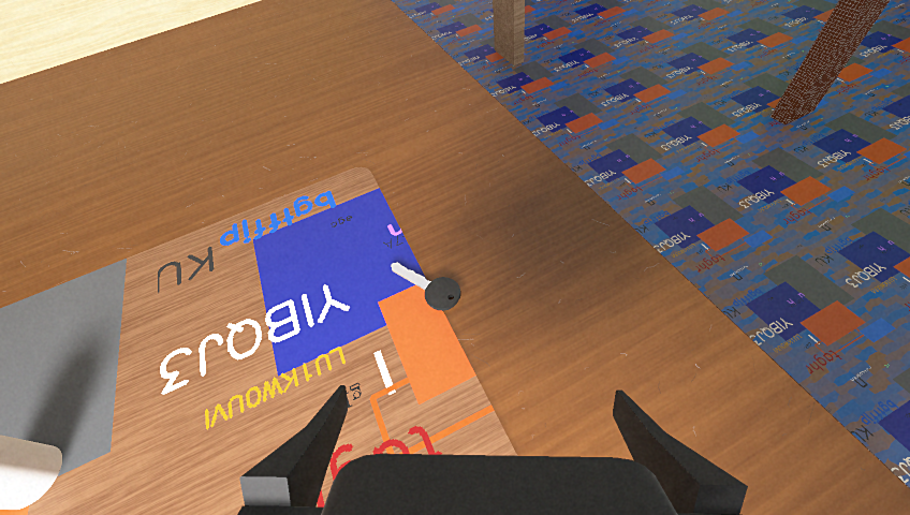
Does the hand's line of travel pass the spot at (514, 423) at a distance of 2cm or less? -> No
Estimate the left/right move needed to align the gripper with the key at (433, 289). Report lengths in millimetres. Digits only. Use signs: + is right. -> -25
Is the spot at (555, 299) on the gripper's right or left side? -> right
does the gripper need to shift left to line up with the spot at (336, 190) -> Yes
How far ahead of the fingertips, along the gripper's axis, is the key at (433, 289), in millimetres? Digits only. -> 106
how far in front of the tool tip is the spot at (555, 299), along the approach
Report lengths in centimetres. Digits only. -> 9.5
